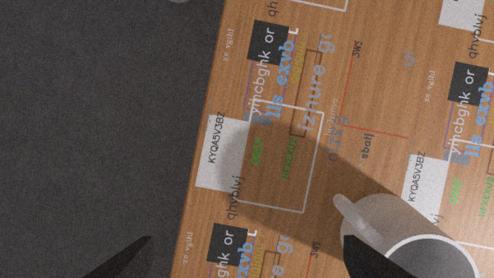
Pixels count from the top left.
Measured in the wrist cam image, the point at (486, 26)'s vertical distance from the end effector's aim line is 11.3 centimetres up.
The along-axis distance from the fingertips to the point at (300, 207) works out to 26.0 centimetres.
Measured left/right from the fingertips, the mug at (403, 229) sits 11.7 centimetres right.
To reach the point at (486, 26), the hand has to go right.
